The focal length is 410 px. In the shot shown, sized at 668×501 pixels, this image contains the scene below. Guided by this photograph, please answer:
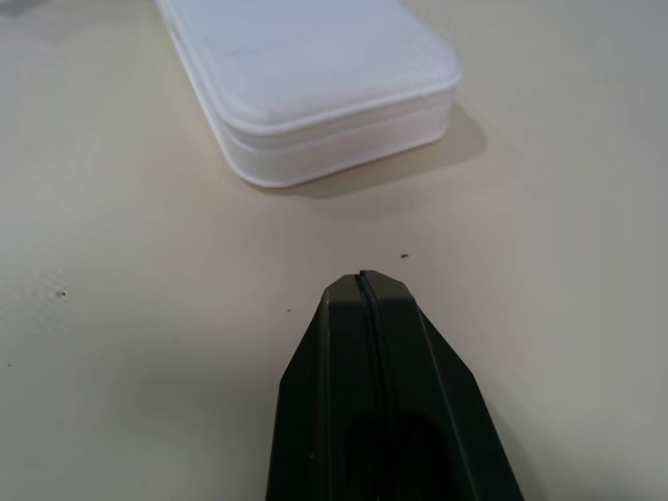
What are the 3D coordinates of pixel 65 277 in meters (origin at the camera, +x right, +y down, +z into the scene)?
(-0.075, 0.008, 0.115)

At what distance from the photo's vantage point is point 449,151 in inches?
5.92

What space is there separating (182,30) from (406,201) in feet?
0.31

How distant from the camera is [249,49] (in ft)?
0.40

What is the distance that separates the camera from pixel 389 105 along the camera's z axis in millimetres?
119

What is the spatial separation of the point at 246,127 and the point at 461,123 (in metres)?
0.09

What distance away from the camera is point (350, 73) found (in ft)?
0.39

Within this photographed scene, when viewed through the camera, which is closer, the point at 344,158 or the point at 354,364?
the point at 354,364

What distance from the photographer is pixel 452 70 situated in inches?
4.86

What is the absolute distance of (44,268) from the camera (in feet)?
0.38

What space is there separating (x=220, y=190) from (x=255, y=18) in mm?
58

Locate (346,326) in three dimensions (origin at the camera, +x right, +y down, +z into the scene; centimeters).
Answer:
(0.3, 1.2, 6.8)

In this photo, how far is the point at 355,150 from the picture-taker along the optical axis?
0.13 m

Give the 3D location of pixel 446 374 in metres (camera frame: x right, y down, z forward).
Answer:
(0.018, 0.019, 0.063)

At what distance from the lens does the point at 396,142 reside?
135mm

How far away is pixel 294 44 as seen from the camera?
125 millimetres

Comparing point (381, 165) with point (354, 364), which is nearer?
point (354, 364)

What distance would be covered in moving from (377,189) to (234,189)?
4.7cm

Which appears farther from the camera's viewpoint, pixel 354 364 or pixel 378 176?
pixel 378 176

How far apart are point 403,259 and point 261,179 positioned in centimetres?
5.0

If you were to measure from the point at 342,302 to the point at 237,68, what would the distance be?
0.08 metres
